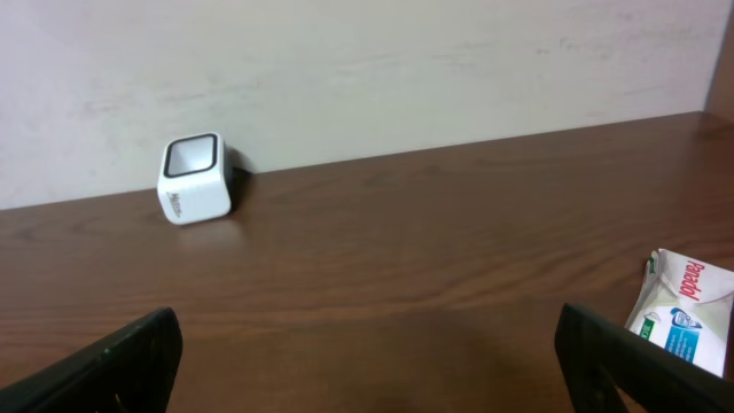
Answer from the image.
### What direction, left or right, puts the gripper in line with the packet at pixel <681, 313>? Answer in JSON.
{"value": "right"}

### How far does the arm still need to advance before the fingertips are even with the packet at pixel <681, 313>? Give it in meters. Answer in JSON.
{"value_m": 0.124}

